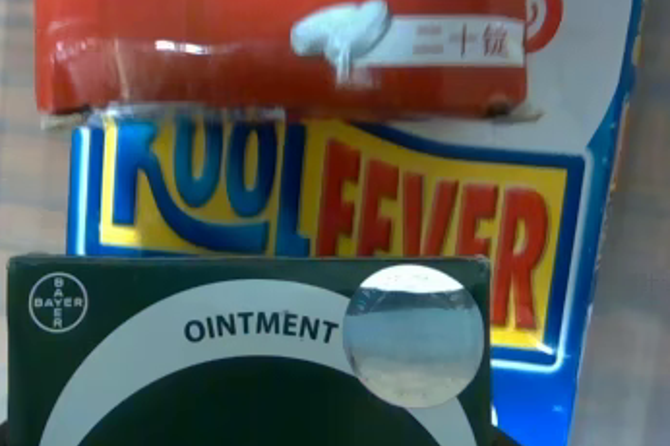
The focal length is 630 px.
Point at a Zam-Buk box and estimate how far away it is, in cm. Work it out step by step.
Pixel: (250, 429)
Opposite edges: (9, 425), (492, 429)
Size in pixels = sqrt((492 - 9)**2 + (429 - 425)**2) = 483 px
Physical size ~ 5.9 cm
Depth = focal length * physical size / size in pixels = 630 * 5.9 / 483 = 7.7 cm
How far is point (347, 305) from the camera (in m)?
0.077
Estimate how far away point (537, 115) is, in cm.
11.5
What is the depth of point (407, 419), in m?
0.076
